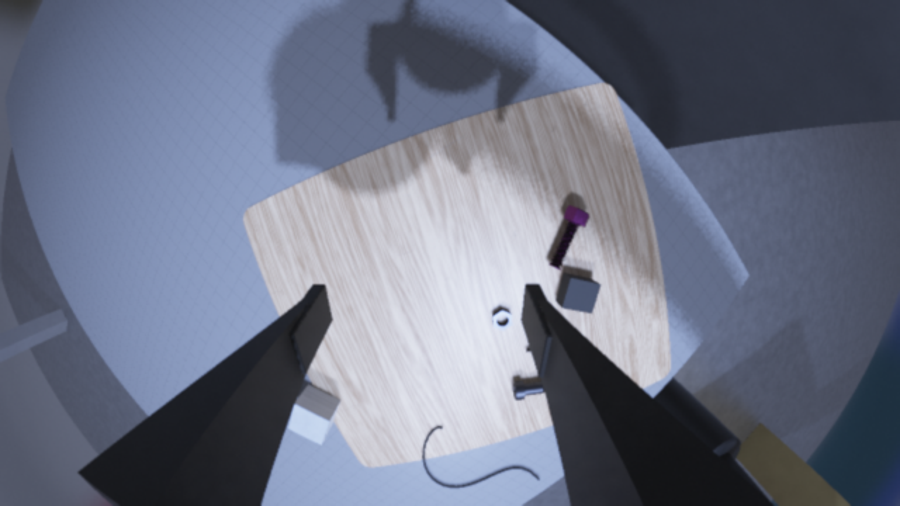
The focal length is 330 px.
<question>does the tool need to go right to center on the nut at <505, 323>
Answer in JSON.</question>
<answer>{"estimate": true}</answer>
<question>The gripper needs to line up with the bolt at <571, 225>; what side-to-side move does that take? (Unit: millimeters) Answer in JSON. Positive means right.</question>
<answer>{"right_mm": 108}</answer>
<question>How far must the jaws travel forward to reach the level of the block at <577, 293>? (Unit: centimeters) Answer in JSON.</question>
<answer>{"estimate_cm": 11.3}</answer>
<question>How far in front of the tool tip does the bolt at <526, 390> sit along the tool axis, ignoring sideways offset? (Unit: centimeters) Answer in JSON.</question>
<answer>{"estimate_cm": 9.8}</answer>
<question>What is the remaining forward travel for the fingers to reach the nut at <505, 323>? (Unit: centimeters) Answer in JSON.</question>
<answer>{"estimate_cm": 12.2}</answer>
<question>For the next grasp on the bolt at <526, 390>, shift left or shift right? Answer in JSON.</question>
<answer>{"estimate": "right"}</answer>
